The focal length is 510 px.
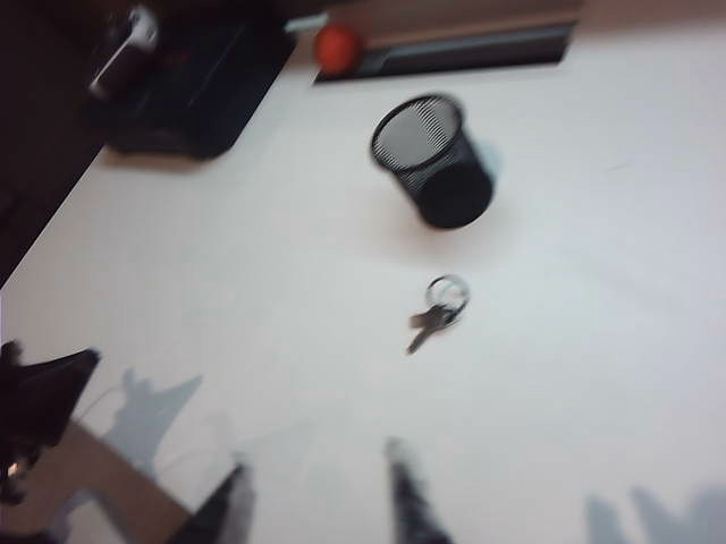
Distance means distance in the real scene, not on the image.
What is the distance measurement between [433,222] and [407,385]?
165 millimetres

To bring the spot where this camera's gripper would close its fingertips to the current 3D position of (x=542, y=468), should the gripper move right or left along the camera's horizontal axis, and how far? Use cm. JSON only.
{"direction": "right", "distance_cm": 13.0}

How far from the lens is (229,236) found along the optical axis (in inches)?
27.21

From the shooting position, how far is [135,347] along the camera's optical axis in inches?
26.35

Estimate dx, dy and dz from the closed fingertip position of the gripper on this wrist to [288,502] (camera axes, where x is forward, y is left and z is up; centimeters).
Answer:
(35.1, 6.1, -16.3)

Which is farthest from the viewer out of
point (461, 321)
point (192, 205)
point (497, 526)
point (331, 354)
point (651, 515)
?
point (192, 205)

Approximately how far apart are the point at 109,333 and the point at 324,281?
1.158ft

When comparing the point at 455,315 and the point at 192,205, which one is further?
the point at 192,205

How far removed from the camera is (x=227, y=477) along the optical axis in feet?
1.604

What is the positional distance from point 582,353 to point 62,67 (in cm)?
143.8

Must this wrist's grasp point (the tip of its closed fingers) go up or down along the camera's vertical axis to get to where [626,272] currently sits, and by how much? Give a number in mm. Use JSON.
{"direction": "up", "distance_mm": 35}

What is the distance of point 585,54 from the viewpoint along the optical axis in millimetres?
542

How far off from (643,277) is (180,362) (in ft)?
1.619

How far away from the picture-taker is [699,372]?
0.344 metres

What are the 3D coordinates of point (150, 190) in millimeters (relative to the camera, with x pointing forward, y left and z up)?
(871, 369, 134)

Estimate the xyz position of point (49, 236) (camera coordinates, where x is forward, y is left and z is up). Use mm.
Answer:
(979, 605, 64)

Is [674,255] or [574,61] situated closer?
[674,255]

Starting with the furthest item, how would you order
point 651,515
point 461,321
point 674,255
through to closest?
point 461,321, point 674,255, point 651,515

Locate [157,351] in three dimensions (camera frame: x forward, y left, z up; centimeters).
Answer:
(64.2, 26.3, -10.1)

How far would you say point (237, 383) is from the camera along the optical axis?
547mm

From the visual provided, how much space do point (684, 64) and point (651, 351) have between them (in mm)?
285

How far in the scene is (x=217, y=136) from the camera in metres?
0.767

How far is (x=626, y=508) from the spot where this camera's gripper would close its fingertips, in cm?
30.9

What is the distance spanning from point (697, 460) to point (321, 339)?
0.325 meters

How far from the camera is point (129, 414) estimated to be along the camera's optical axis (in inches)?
23.93

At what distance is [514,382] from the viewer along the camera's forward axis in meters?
0.402

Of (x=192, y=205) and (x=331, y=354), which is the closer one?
(x=331, y=354)
